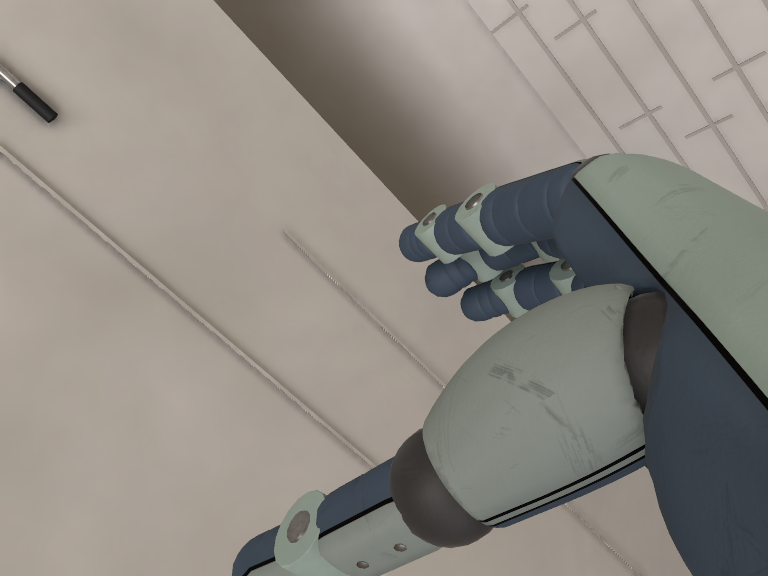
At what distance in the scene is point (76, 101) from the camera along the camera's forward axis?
623 mm

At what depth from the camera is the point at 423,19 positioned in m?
1.223

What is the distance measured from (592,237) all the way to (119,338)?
565 mm

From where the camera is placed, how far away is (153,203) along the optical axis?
645mm

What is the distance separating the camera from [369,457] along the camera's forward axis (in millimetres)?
727

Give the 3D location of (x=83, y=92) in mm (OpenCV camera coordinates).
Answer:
(-309, -201, 631)

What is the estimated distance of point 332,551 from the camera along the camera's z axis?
0.333 feet

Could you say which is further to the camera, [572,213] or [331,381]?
[331,381]

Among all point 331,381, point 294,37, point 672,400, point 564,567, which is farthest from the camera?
point 294,37

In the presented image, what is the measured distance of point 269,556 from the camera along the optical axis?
113 millimetres

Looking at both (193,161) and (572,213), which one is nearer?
(572,213)

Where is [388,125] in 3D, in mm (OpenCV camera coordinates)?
(11, -381, 1438)

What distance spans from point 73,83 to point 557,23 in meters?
0.845

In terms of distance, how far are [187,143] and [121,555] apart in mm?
427

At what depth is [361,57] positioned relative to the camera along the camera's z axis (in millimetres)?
1339

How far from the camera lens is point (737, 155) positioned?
1.155m

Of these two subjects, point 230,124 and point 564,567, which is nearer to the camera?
point 230,124

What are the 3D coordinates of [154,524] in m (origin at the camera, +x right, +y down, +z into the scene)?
(-0.207, 0.214, 0.554)

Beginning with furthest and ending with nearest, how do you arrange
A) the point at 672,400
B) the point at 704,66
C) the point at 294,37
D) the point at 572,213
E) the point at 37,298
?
the point at 294,37, the point at 704,66, the point at 37,298, the point at 572,213, the point at 672,400

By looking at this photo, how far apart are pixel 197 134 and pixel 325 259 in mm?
210

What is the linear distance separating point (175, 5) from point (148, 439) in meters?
0.510

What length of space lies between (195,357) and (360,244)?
0.929 ft

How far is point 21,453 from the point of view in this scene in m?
0.505
